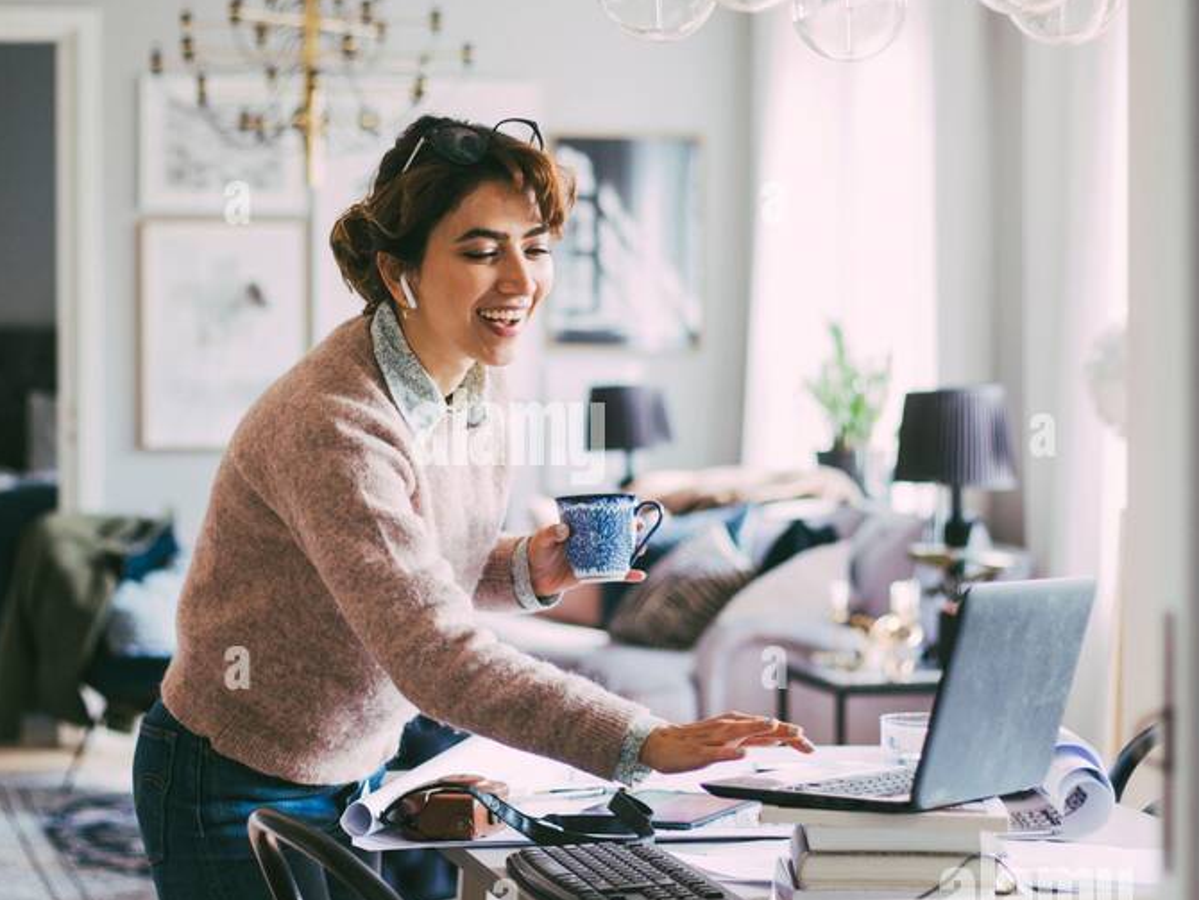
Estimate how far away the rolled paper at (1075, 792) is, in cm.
233.2
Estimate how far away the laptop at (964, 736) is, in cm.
205.7
